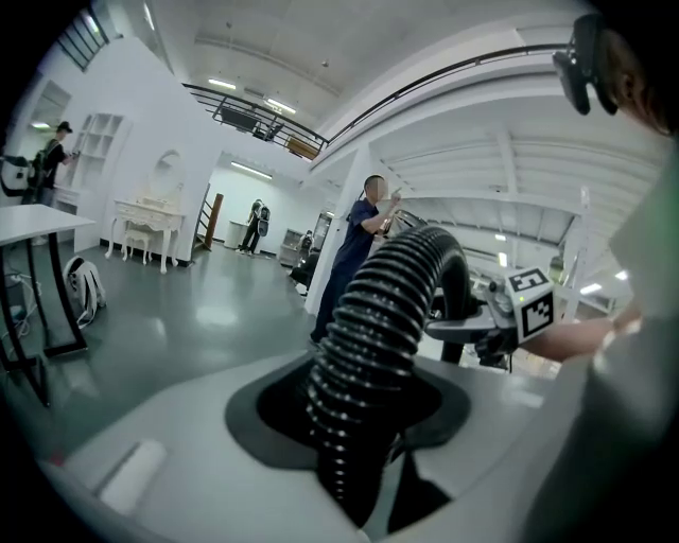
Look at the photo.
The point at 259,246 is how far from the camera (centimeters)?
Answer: I'd say 464.3 cm.
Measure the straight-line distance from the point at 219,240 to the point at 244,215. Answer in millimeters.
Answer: I get 1045 mm.
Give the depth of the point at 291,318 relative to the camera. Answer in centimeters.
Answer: The point at 291,318 sits about 179.4 cm away.
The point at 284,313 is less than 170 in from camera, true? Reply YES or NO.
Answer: YES
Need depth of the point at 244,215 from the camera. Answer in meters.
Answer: Roughly 4.109 m.
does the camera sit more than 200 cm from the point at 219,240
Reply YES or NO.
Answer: YES
